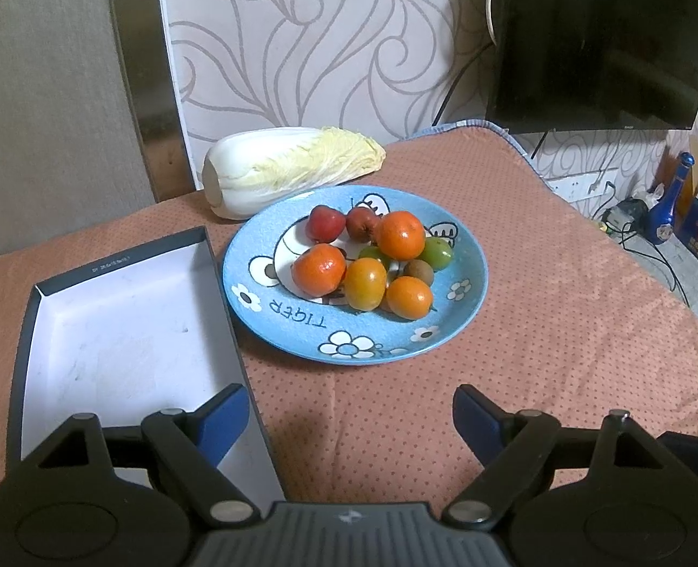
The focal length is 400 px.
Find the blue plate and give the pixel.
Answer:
(293, 331)

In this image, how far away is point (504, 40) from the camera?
1.555 ft

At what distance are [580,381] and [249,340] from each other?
0.239 meters

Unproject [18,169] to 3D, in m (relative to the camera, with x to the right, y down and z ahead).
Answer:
(-0.401, -0.143, 0.355)

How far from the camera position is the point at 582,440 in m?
0.083

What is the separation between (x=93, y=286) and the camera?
0.968 ft

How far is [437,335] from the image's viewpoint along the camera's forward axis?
0.860ft

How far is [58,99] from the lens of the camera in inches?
13.13

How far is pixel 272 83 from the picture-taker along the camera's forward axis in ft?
1.605

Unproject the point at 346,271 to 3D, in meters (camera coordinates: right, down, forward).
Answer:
(-0.002, -0.009, 0.291)

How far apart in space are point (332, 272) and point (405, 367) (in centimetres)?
8.4

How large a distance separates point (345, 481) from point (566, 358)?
0.595 ft

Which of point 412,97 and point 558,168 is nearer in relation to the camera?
point 412,97

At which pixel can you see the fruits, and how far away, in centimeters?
(374, 261), 28.8 centimeters

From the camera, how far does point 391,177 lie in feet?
1.464

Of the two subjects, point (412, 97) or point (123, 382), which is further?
point (412, 97)

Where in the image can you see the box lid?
[126,331]

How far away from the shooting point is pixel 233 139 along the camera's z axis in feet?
1.136

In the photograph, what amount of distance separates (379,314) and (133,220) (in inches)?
11.58

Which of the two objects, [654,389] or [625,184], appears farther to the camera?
[625,184]
